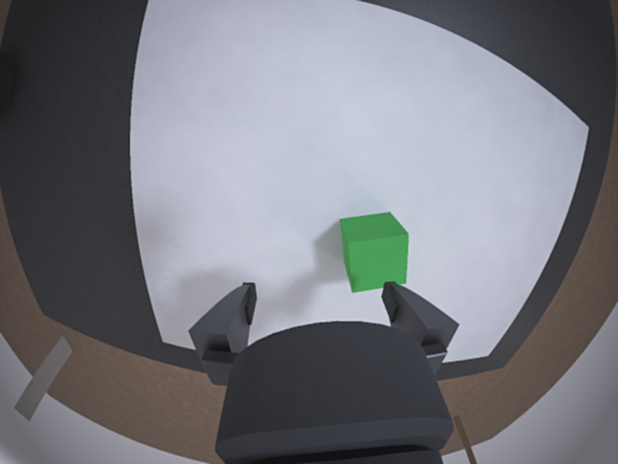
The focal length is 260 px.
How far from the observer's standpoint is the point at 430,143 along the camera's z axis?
16.3cm

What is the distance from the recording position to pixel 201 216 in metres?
0.183

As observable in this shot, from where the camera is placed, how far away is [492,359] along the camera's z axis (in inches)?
11.58

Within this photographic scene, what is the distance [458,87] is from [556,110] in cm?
13.1

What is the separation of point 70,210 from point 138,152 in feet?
0.383

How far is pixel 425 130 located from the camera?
0.159 m

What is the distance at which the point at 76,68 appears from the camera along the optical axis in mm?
121

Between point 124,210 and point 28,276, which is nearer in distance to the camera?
point 124,210

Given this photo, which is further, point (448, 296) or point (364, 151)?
point (448, 296)

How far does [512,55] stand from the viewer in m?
0.128

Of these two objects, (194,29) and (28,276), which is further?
(28,276)

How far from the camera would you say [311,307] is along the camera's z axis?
0.729ft

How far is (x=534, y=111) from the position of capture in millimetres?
146

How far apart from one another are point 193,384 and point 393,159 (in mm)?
1884

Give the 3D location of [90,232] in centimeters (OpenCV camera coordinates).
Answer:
(-21.7, 0.0, 18.7)

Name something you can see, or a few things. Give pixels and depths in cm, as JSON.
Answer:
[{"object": "block", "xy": [374, 250], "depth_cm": 15.4}]

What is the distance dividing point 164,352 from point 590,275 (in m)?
2.778

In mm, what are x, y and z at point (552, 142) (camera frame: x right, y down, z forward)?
(238, -87, 156)
